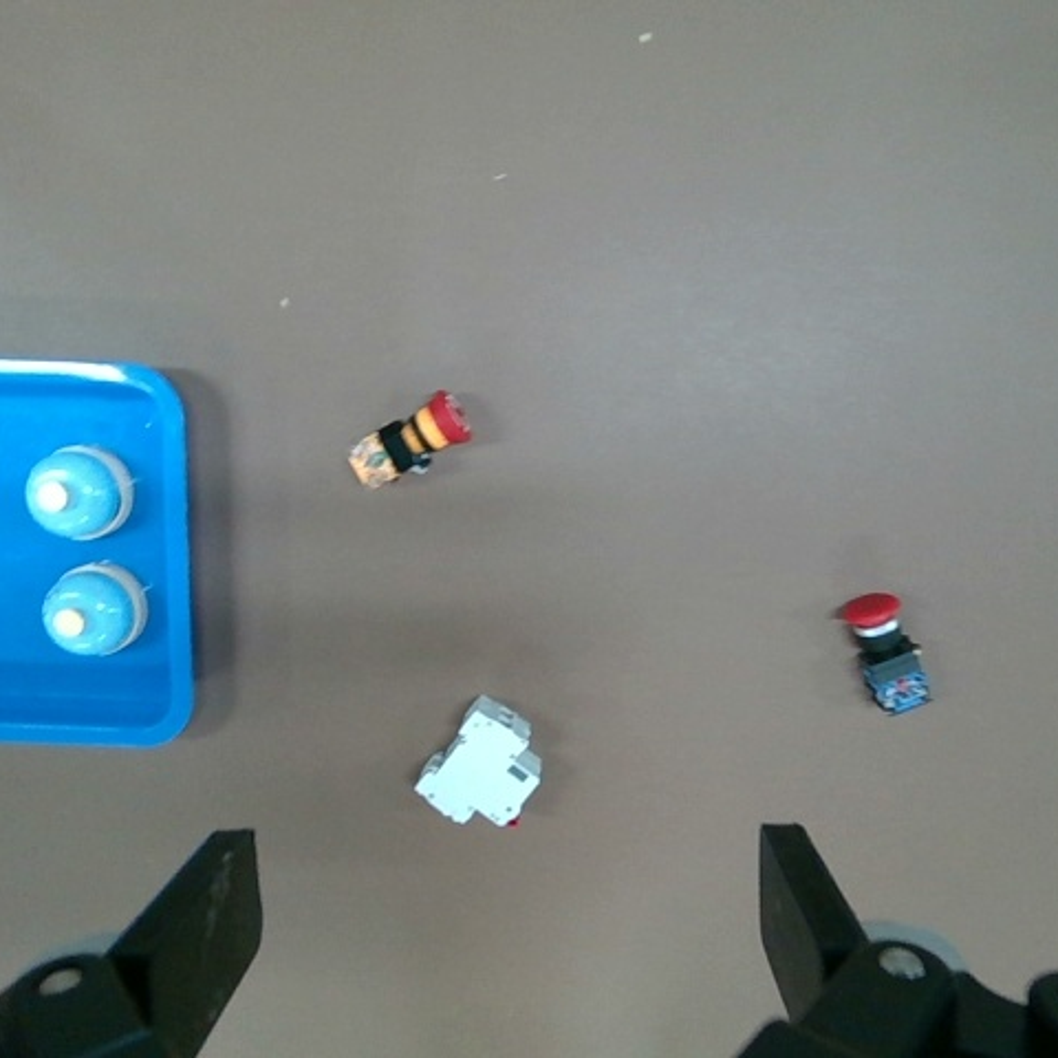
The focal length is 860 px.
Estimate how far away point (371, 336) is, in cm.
57.9
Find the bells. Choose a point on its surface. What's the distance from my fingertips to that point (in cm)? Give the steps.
Where the fingertips would meet: pixel (508, 843), depth ≈ 16.4 cm
Bells: pixel (76, 494), depth ≈ 55.7 cm
Forward = object depth − fingertip depth = 55.7 − 16.4 = 39.3 cm
Right of the fingertips ≈ -31.0 cm
Down from the fingertips ≈ -8.5 cm
Straight-line distance = √(forward² + right² + down²) = √(39.3² + (-31.0)² + (-8.5)²) = 50.8 cm
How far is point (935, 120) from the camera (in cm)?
55.2
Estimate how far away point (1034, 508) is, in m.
0.59
